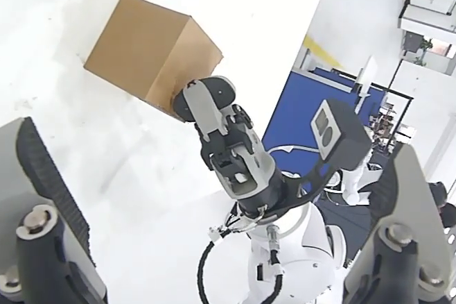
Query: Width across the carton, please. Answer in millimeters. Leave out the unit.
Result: 101
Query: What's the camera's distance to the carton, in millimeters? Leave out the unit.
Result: 288
